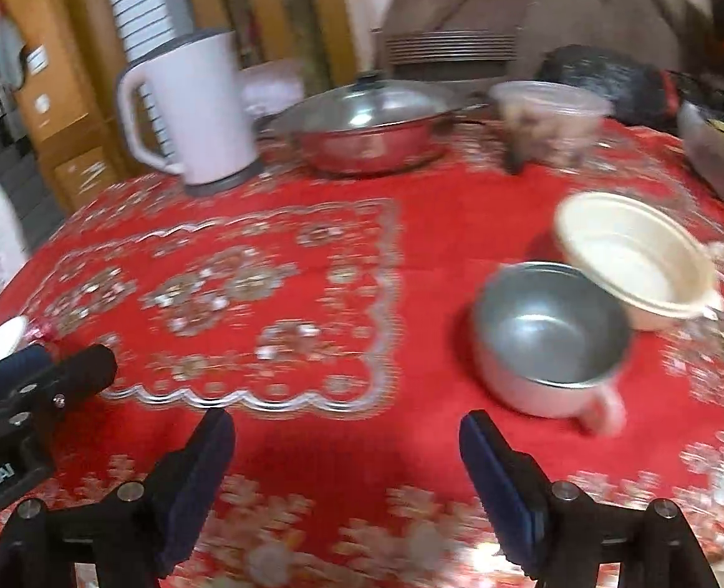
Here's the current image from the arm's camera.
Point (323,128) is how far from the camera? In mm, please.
That's 546mm.

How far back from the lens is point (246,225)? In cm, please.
I'd estimate 43.9cm.

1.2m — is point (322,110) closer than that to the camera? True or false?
True

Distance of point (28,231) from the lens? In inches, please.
Around 82.0in.

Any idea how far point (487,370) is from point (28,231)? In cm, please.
Approximately 325.8cm.

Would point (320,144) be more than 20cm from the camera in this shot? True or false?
True

